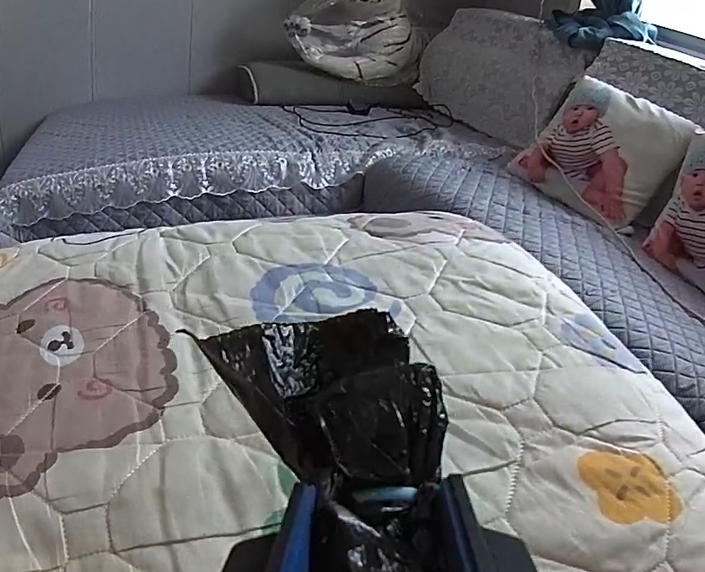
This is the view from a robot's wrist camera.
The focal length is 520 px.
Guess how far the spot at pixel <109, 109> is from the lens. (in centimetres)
165.4 centimetres
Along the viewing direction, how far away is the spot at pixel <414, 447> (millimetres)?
133 millimetres
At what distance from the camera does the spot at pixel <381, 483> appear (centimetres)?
12.3 centimetres
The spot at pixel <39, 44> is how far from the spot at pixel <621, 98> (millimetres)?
1967 millimetres
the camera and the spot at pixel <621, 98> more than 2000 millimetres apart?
No
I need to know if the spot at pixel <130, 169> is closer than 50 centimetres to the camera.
No
